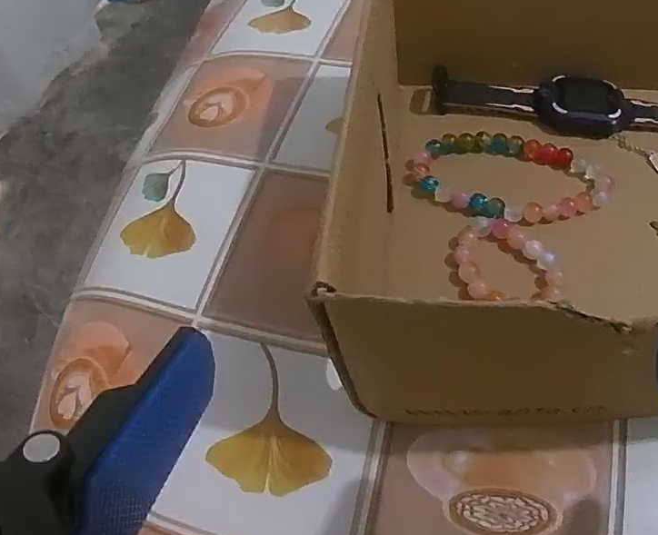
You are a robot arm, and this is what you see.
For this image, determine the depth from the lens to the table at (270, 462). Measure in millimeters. 223 mm
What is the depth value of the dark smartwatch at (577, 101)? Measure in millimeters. 281 mm
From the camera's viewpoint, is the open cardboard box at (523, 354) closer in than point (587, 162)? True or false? True
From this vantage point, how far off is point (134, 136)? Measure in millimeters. 1062 mm
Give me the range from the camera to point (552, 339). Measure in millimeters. 134 mm
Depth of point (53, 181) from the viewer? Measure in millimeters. 1033 mm
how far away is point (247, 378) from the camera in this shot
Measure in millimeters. 245 mm
